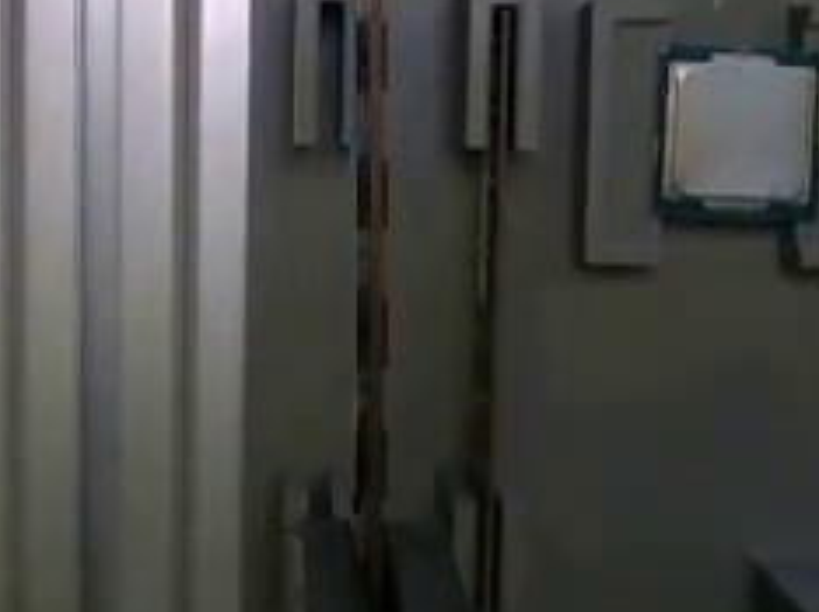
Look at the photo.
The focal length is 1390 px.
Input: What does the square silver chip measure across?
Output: About 0.033 m.
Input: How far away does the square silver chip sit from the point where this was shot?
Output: About 0.298 m.
